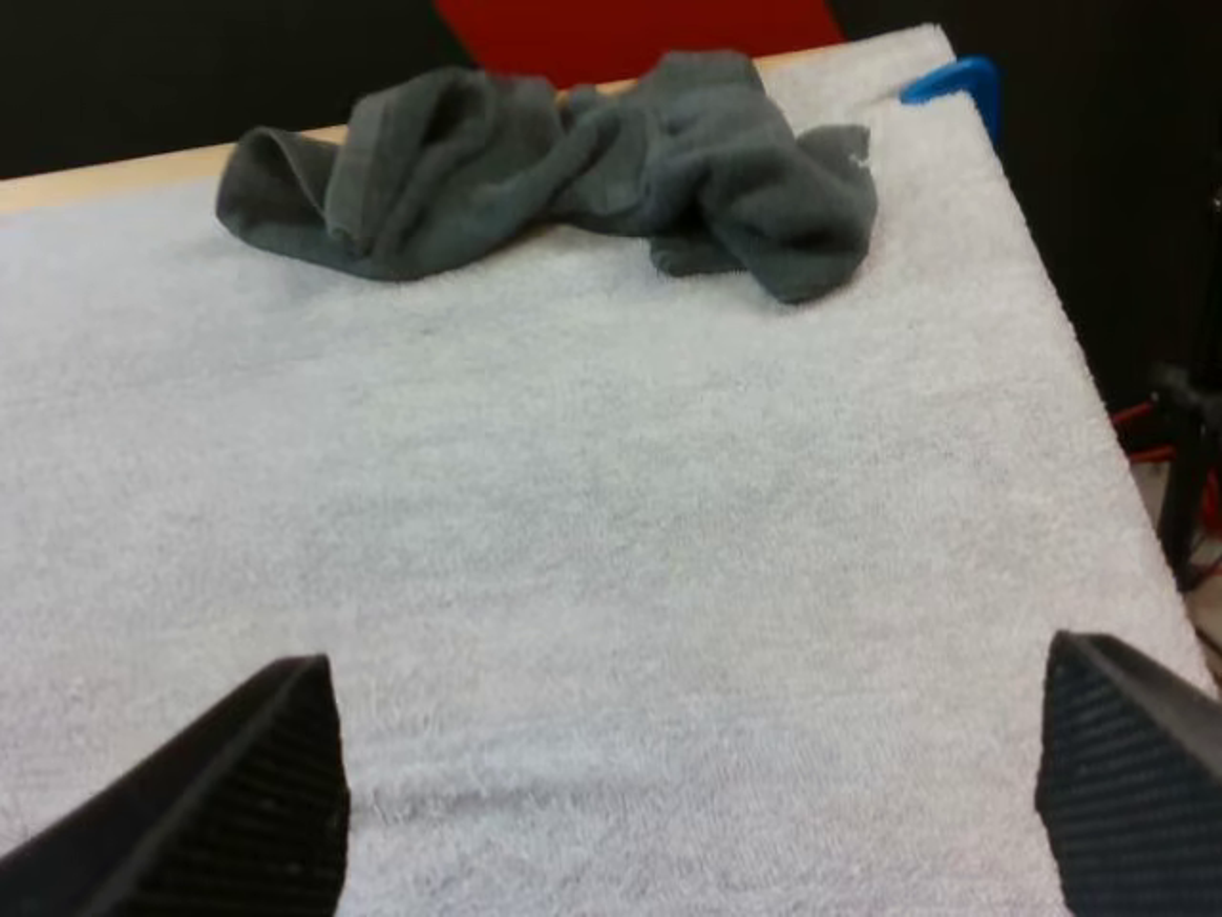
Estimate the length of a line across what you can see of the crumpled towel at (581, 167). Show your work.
True size: about 34.0 cm
Opposite edges: (236, 148), (873, 184)
Size in the image = sqrt((873 - 236)^2 + (184 - 148)^2) = 638 px
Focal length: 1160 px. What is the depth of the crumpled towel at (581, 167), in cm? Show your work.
Depth = focal length * true size / size in the image = 1160 * 34.0 / 638 = 61.8 cm
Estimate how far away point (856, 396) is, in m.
0.506
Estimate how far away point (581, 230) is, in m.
0.630
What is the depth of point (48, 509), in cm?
54.2
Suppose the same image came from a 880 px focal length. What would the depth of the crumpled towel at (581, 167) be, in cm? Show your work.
Depth = focal length * true size / size in the image = 880 * 34.0 / 638 = 46.9 cm
